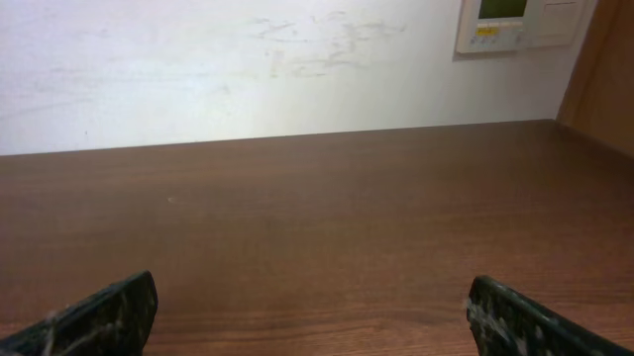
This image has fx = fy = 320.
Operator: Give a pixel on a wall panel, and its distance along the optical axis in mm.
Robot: (500, 25), 555 mm
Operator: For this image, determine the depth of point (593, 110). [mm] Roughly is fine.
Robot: 589 mm
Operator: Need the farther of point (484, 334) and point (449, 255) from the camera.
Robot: Point (449, 255)
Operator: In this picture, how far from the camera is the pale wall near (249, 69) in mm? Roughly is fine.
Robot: 562 mm
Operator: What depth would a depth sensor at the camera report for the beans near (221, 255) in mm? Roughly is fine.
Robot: I'd need a view that shows the beans, and this one doesn't.
